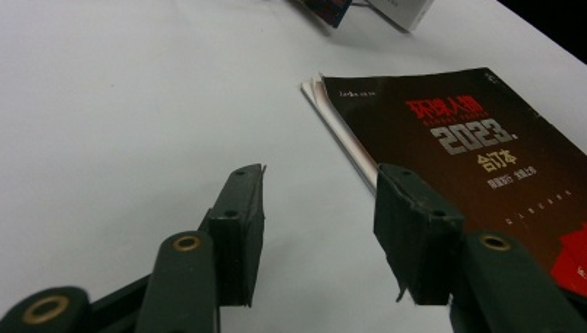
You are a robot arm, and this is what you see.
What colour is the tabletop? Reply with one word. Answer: White
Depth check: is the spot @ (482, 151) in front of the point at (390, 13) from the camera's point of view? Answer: yes
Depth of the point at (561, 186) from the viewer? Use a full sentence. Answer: From the lens, the point at (561, 186) is about 21.4 cm away.
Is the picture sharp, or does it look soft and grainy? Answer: It looks a bit soft and grainy, though the larger shapes are clear.
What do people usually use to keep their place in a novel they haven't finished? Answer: A bookmark
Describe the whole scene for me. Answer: An open two-fingered gripper reaches over a pale tabletop. A dark brown magazine or booklet with Chinese text and the number 2023 on its cover lies to the right. Parts of other items are visible at the top edge.
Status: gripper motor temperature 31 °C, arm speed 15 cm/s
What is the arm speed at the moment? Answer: 15 cm/s
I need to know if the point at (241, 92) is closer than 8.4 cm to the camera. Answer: no
